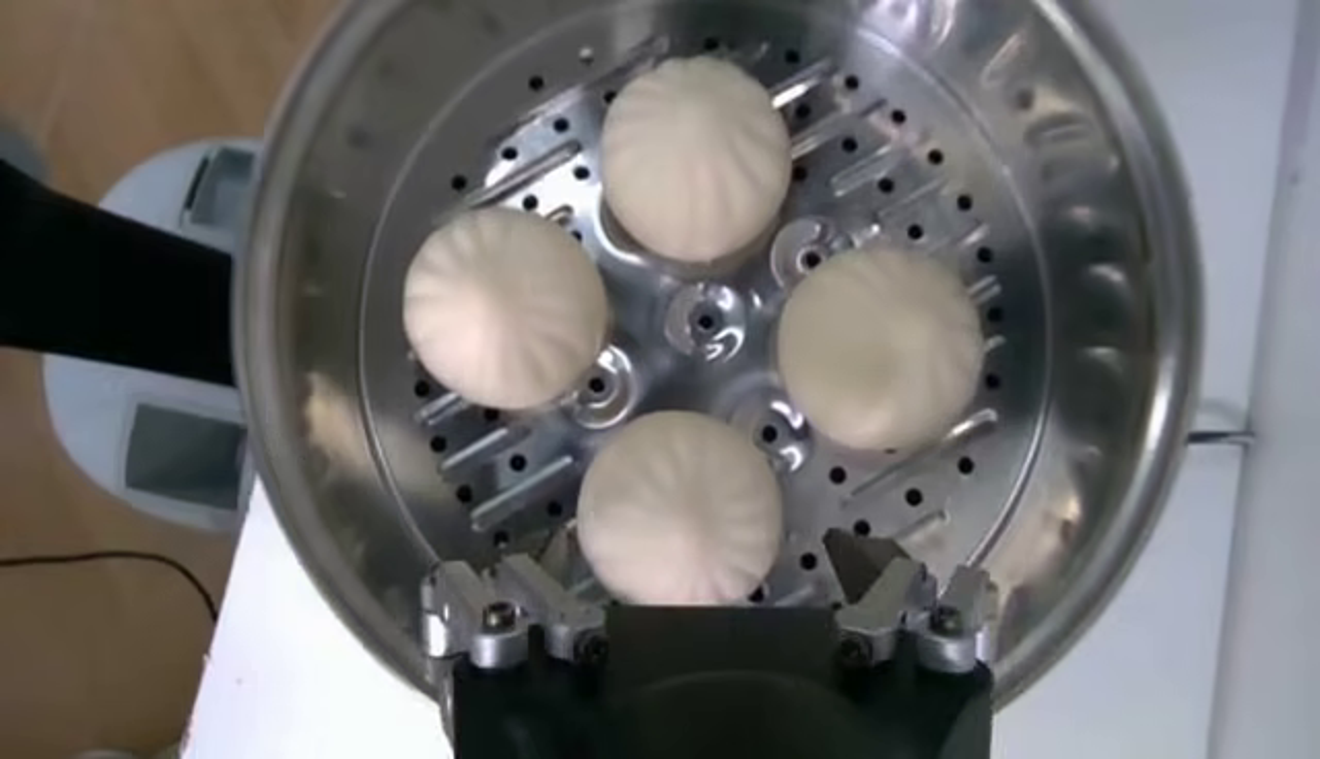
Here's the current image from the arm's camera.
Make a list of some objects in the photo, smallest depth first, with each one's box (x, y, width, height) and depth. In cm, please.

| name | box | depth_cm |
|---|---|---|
| white steamed bun | [578, 412, 204, 192] | 22.3 |
| white steamed bun | [404, 208, 204, 200] | 23.2 |
| white steamed bun | [778, 248, 206, 202] | 23.3 |
| white steamed bun | [602, 58, 188, 206] | 24.0 |
| metal steamer pot | [0, 0, 1202, 703] | 26.0 |

